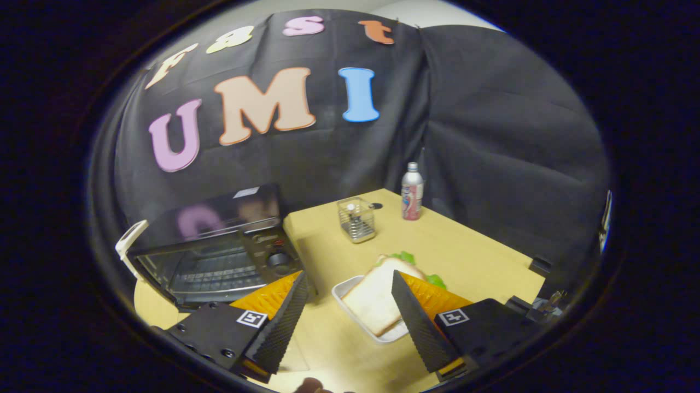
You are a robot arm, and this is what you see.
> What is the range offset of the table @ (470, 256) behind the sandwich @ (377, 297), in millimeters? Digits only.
127
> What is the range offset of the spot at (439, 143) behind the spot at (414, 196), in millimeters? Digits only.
315
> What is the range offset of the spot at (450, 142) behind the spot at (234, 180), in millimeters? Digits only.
201
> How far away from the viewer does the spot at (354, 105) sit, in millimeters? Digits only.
630
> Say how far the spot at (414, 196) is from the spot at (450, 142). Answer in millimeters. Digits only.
513
